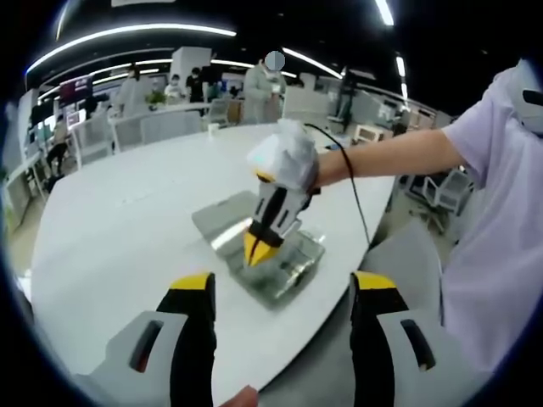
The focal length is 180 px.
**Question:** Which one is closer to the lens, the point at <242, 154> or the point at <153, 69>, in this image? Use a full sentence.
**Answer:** In the comparison between the point at <242, 154> and the point at <153, 69>, the closer to the camera is the point at <242, 154>.

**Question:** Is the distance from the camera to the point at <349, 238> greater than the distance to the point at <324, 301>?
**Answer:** Yes.

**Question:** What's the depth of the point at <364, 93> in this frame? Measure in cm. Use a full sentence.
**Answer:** From where the picture was taken, the point at <364, 93> is about 448.0 centimetres away.

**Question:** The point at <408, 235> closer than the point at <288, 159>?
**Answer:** No.

